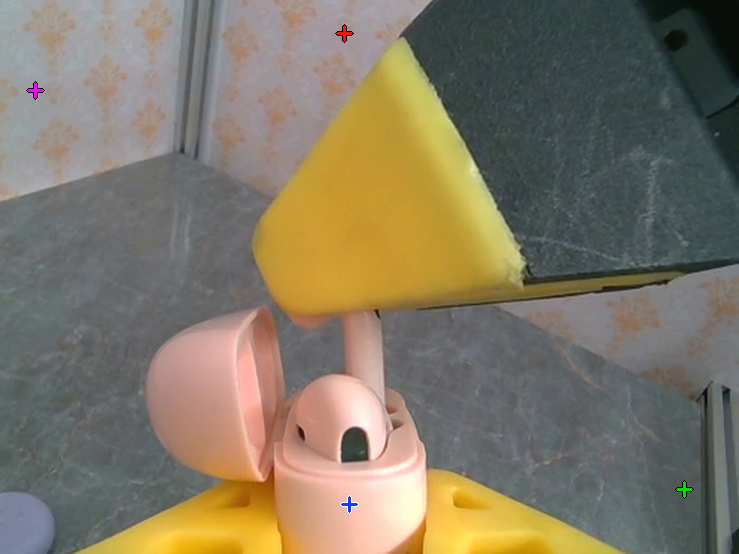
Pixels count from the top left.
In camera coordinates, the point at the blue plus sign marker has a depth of seven centimetres.
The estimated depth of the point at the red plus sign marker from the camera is sixty-nine centimetres.
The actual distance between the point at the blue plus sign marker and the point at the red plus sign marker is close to sixty-nine centimetres.
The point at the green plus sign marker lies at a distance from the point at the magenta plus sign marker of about seventy-three centimetres.
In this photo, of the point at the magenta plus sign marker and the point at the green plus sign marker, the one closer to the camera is the point at the green plus sign marker.
